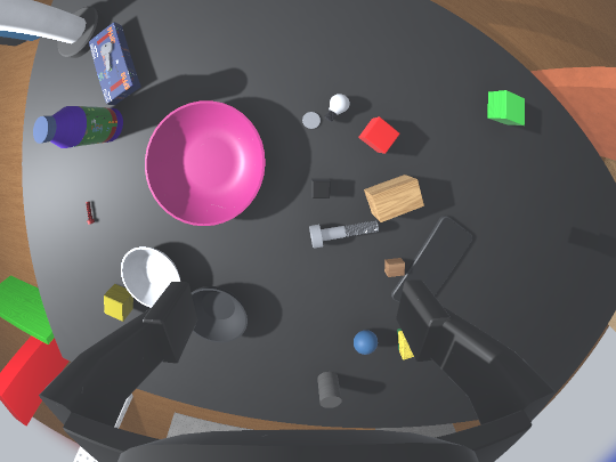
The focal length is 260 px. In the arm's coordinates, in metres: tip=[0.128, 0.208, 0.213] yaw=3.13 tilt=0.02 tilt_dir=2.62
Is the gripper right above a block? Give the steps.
Block: at (319, 188)
Going straight down, the gripper lands at: (292, 189)
Gap right in the picture ≈ 0.034 m
Gap up in the picture ≈ 0.006 m
Picture right, in the arm's axes = (cos(yaw), sin(yaw)) = (cos(3.13), sin(3.13)) = (-1.000, 0.012)
Picture up, in the arm's axes = (-sin(yaw), cos(yaw)) = (-0.012, -1.000)
Move = gap right × picture right + gap up × picture up = 0.034 × (-1.000, 0.012) + 0.006 × (-0.012, -1.000) = (-0.034, -0.006) m
New position = tip + move = (0.128, 0.208) + (-0.034, -0.006) = (0.094, 0.202) m
Distance to move = √((-0.034)² + (-0.006)²) = 0.035 m
Lined up (within 0.02 m)? 0.035 ≥ 0.02, so no
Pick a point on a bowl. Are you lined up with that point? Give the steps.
Bowl: at (204, 163)
Going straight down, the gripper lands at: (292, 189)
Gap right in the picture ≈ -0.114 m
Gap up in the picture ≈ 0.042 m
Picture right, in the arm's axes = (cos(yaw), sin(yaw)) = (cos(3.13), sin(3.13)) = (-1.000, 0.012)
Picture up, in the arm's axes = (-sin(yaw), cos(yaw)) = (-0.012, -1.000)
Move = gap right × picture right + gap up × picture up = -0.114 × (-1.000, 0.012) + 0.042 × (-0.012, -1.000) = (0.113, -0.043) m
New position = tip + move = (0.128, 0.208) + (0.113, -0.043) = (0.241, 0.165) m
Distance to move = √(0.113² + (-0.043)²) = 0.121 m
Lined up (within 0.02 m)? 0.121 ≥ 0.02, so no
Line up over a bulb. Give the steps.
Bulb: at (337, 106)
Going straight down, the gripper lands at: (292, 189)
Gap right in the picture ≈ 0.053 m
Gap up in the picture ≈ 0.109 m
Picture right, in the arm's axes = (cos(yaw), sin(yaw)) = (cos(3.13), sin(3.13)) = (-1.000, 0.012)
Picture up, in the arm's axes = (-sin(yaw), cos(yaw)) = (-0.012, -1.000)
Move = gap right × picture right + gap up × picture up = 0.053 × (-1.000, 0.012) + 0.109 × (-0.012, -1.000) = (-0.054, -0.108) m
New position = tip + move = (0.128, 0.208) + (-0.054, -0.108) = (0.074, 0.100) m
Distance to move = √((-0.054)² + (-0.108)²) = 0.121 m
Lined up already (within 0.02 m)? 0.121 ≥ 0.02, so no
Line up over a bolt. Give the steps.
Bolt: at (340, 232)
Going straight down, the gripper lands at: (292, 189)
Gap right in the picture ≈ 0.062 m
Gap up in the picture ≈ -0.051 m
Picture right, in the arm's axes = (cos(yaw), sin(yaw)) = (cos(3.13), sin(3.13)) = (-1.000, 0.012)
Picture up, in the arm's axes = (-sin(yaw), cos(yaw)) = (-0.012, -1.000)
Move = gap right × picture right + gap up × picture up = 0.062 × (-1.000, 0.012) + (-0.051) × (-0.012, -1.000) = (-0.061, 0.052) m
New position = tip + move = (0.128, 0.208) + (-0.061, 0.052) = (0.067, 0.260) m
Distance to move = √((-0.061)² + 0.052²) = 0.080 m
Lined up already (within 0.02 m)? 0.080 ≥ 0.02, so no
